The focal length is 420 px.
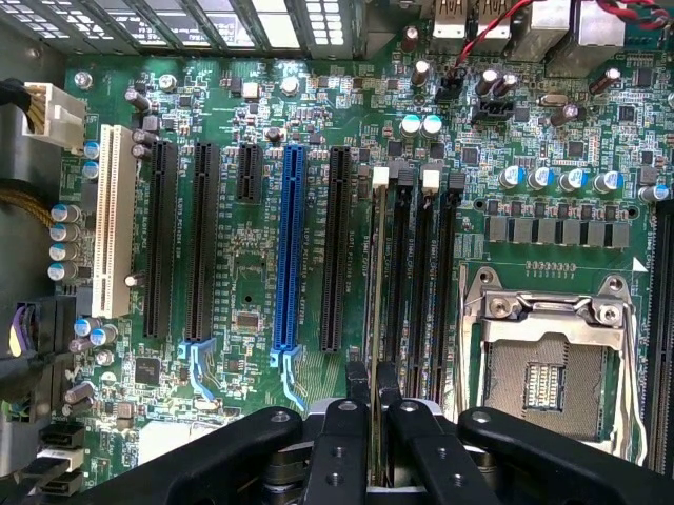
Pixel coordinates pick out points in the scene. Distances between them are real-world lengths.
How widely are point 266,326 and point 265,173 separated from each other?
0.07m

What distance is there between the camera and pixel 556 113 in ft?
0.58

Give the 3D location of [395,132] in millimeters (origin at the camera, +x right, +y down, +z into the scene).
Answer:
(27, -56, 186)

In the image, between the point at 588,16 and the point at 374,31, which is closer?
the point at 588,16

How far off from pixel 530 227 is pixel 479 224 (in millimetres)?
21

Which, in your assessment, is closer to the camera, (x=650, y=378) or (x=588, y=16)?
(x=588, y=16)

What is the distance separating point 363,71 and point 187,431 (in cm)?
18.4

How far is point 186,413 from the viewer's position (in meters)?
0.19

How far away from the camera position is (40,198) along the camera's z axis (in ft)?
0.61

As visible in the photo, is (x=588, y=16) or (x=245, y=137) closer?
(x=588, y=16)

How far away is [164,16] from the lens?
0.534 ft

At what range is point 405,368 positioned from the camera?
18.4 centimetres

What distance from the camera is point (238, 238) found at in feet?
0.63

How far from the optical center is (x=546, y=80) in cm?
18.1

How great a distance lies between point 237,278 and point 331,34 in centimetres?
11.2

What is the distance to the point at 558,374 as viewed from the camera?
180mm

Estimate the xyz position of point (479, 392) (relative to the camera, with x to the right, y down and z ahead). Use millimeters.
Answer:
(63, 60, 181)

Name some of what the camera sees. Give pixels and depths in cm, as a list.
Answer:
- motherboard (249, 285): 19.1 cm
- CPU socket (548, 363): 18.0 cm
- white latch (381, 177): 16.8 cm
